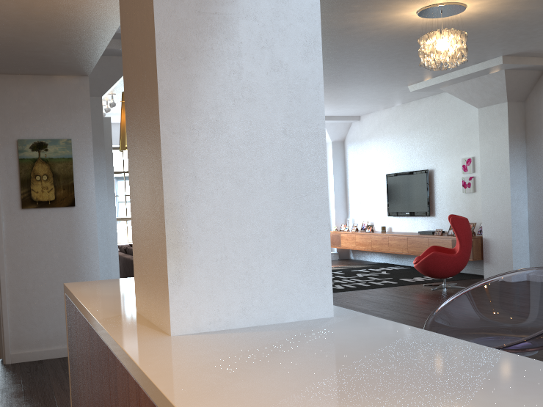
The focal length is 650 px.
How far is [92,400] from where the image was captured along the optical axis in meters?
2.77

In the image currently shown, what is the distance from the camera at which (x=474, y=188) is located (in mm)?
10431

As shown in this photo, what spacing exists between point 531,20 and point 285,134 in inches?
212

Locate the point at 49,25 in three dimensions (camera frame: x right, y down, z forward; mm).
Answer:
(-1437, -1153, 4204)

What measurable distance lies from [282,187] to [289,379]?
88 centimetres

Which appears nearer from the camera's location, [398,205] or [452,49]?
[452,49]

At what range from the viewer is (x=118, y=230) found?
1296 centimetres

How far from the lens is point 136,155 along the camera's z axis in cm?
248

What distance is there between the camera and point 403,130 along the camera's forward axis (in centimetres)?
1217

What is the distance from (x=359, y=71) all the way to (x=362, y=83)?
914 mm

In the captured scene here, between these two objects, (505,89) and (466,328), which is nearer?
(466,328)

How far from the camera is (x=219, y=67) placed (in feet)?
7.18

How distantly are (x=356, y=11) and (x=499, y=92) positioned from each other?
4009 mm

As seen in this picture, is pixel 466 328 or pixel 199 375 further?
pixel 466 328

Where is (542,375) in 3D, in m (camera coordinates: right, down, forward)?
(0.61, 0.39, 1.48)

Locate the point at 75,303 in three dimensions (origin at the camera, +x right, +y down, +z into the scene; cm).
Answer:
(-99, 51, 325)

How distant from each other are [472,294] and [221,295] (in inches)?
36.2

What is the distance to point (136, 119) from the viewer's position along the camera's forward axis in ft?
8.06

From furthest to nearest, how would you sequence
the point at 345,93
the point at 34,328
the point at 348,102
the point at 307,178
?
the point at 348,102 > the point at 345,93 > the point at 34,328 > the point at 307,178

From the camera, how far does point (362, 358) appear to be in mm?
1708

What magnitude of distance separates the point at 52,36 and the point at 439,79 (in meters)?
6.44

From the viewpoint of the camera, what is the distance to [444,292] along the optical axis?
864 centimetres

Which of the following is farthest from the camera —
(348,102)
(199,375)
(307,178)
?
(348,102)
